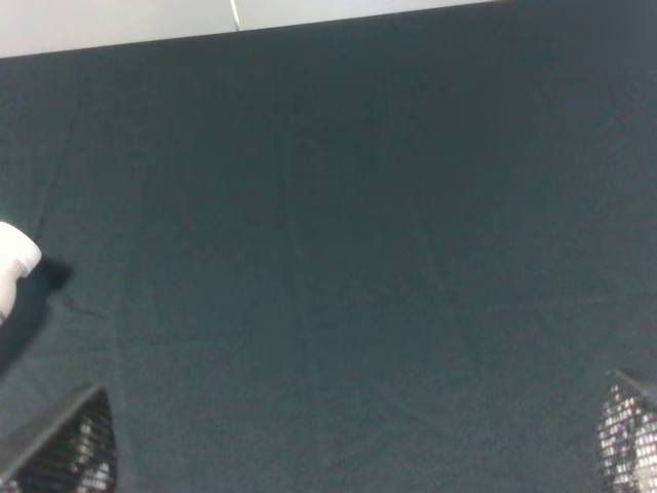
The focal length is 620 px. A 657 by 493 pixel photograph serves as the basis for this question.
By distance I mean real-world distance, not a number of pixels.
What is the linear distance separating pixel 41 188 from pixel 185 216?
0.135 metres

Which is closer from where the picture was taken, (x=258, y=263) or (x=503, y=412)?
(x=503, y=412)

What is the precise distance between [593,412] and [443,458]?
0.092 meters

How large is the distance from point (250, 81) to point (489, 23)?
0.247 m

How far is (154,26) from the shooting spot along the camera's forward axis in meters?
0.665

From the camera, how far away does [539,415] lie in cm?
36.2

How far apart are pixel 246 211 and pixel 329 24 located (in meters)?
0.272

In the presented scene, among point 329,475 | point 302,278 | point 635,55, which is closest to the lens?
point 329,475

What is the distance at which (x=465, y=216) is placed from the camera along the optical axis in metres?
0.465

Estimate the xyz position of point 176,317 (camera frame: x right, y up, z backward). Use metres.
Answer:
(-0.104, -0.047, -0.429)

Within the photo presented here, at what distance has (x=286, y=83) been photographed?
59.3 centimetres

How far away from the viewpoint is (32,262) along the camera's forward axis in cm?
43.2

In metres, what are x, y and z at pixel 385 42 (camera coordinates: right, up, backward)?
(0.060, 0.208, -0.623)

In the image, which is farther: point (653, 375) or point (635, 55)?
point (635, 55)

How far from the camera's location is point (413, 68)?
590mm

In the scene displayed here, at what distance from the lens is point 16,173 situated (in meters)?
0.542

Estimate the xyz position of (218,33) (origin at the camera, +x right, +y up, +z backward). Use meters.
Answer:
(-0.115, 0.231, -0.663)

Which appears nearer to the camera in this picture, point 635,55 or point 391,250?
point 391,250

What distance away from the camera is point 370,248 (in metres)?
0.454

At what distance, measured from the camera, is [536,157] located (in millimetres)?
498

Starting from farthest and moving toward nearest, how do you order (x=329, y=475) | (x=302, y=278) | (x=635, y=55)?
1. (x=635, y=55)
2. (x=302, y=278)
3. (x=329, y=475)

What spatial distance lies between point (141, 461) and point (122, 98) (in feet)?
1.210

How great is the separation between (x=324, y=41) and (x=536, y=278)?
345mm
